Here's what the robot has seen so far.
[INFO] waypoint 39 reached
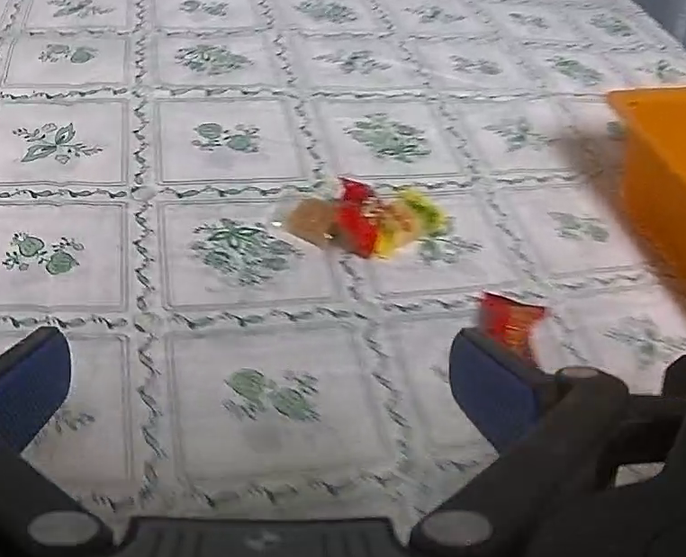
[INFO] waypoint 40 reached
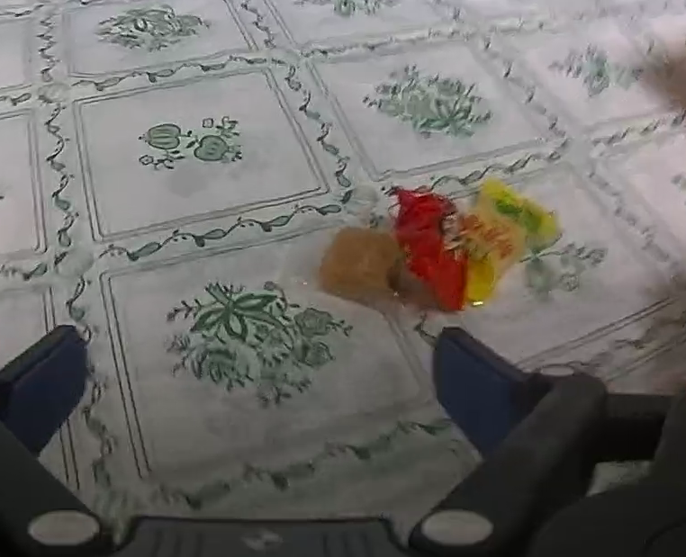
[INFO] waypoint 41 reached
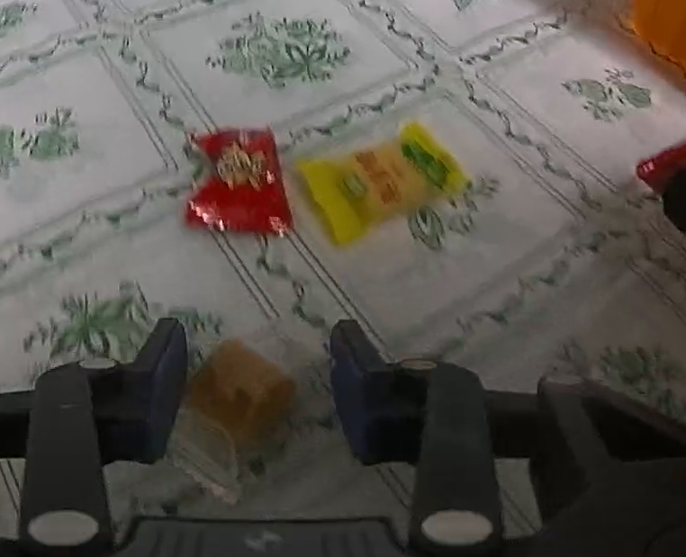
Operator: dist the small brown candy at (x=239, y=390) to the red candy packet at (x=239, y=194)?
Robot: I get 66 millimetres.
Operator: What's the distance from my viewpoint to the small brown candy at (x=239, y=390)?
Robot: 155 millimetres, roughly.
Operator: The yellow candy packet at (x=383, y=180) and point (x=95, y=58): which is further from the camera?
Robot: Point (x=95, y=58), I'd say.
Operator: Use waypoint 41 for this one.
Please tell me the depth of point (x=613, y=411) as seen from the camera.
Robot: I'd estimate 91 millimetres.
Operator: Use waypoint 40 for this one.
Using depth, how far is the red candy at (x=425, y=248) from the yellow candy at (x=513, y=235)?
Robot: Approximately 39 millimetres.
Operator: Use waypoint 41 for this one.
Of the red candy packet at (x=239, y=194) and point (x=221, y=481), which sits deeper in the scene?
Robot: It's the red candy packet at (x=239, y=194).
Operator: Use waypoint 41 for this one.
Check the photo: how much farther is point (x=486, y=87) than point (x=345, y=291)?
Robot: Point (x=486, y=87) sits 53 millimetres further back.
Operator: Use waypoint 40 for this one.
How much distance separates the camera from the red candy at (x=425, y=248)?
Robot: Its depth is about 202 millimetres.
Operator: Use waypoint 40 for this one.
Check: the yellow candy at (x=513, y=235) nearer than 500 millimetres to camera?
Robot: Yes.
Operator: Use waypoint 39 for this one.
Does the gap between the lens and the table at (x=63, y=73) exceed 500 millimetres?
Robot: No.
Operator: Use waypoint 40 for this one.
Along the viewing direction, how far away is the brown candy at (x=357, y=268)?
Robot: The brown candy at (x=357, y=268) sits about 209 millimetres away.
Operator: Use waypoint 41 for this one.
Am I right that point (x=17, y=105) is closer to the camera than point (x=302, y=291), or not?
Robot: No.
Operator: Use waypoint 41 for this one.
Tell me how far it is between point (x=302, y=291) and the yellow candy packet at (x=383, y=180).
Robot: About 42 millimetres.
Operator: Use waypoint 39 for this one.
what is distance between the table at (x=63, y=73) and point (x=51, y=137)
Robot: They're about 65 millimetres apart.
